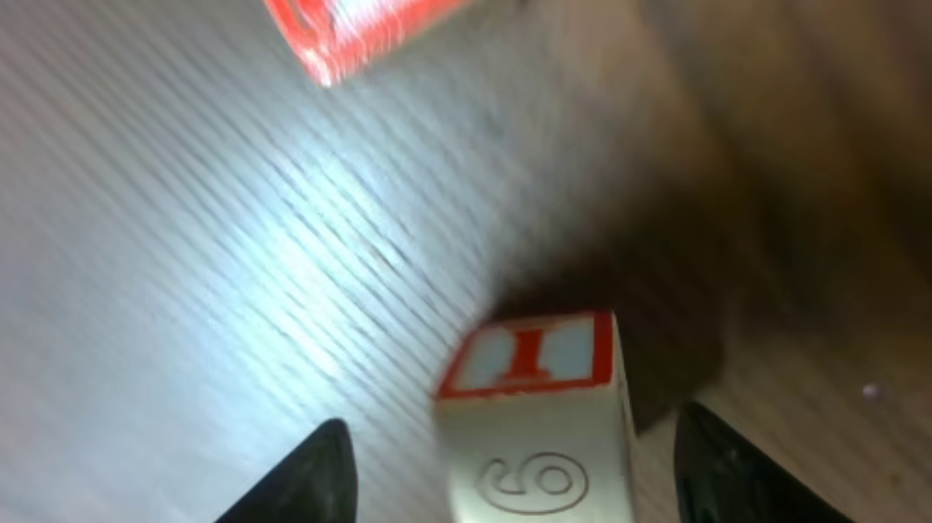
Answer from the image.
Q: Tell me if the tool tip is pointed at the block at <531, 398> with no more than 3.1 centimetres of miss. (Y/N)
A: Y
